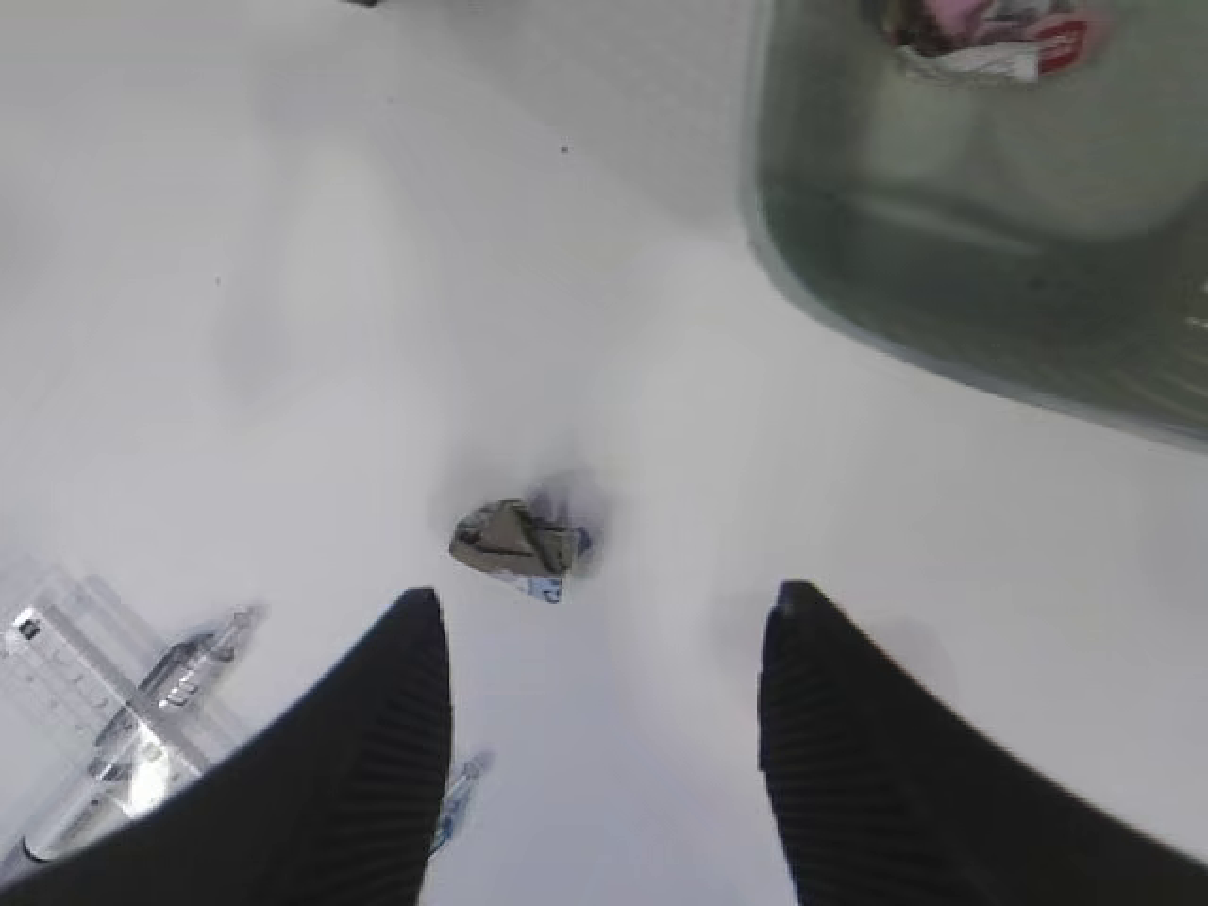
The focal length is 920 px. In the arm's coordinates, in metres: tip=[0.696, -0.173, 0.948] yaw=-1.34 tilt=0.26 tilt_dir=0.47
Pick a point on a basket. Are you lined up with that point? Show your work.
Basket: pixel (982, 248)
Going straight down, the gripper lands at: (621, 415)
Gap right in the picture ~ 0.101 m
Gap up in the picture ~ 0.048 m
Picture right, in the arm's axes = (cos(yaw), sin(yaw)) = (cos(-1.34), sin(-1.34)) = (0.229, -0.973)
Picture up, in the arm's axes = (-sin(yaw), cos(yaw)) = (0.973, 0.229)
Move = gap right * picture right + gap up * picture up = 0.101 * (0.229, -0.973) + 0.048 * (0.973, 0.229) = (0.070, -0.087) m
New position = tip + move = (0.696, -0.173) + (0.070, -0.087) = (0.766, -0.260) m
Distance to move = sqrt(0.070**2 + (-0.087)**2) = 0.112 m
Lined up (within 0.02 m)? 0.112 >= 0.02, so no
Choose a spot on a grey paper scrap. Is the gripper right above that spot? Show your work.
Grey paper scrap: pixel (514, 540)
Going straight down, the gripper lands at: (621, 415)
Gap right in the picture ~ -0.029 m
Gap up in the picture ~ -0.031 m
Picture right, in the arm's axes = (cos(yaw), sin(yaw)) = (cos(-1.34), sin(-1.34)) = (0.229, -0.973)
Picture up, in the arm's axes = (-sin(yaw), cos(yaw)) = (0.973, 0.229)
Move = gap right * picture right + gap up * picture up = -0.029 * (0.229, -0.973) + (-0.031) * (0.973, 0.229) = (-0.037, 0.021) m
New position = tip + move = (0.696, -0.173) + (-0.037, 0.021) = (0.659, -0.152) m
Distance to move = sqrt((-0.037)**2 + 0.021**2) = 0.043 m
Lined up (within 0.02 m)? 0.043 >= 0.02, so no
